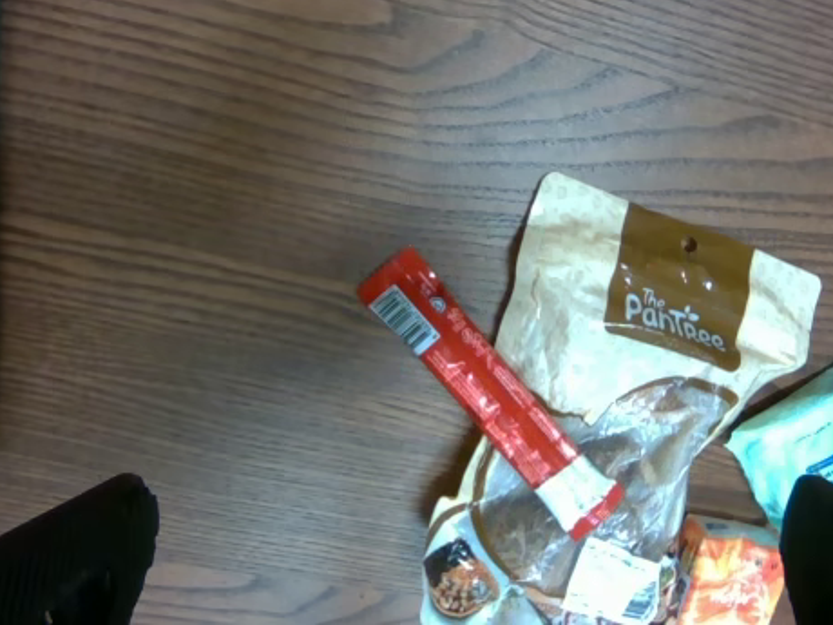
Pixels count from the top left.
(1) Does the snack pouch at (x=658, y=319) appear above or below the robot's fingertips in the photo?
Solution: above
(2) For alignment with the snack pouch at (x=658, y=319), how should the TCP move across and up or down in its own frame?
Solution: right by 89 mm and down by 52 mm
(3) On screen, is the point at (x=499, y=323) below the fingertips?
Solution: no
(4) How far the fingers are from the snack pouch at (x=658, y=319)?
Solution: 194 mm
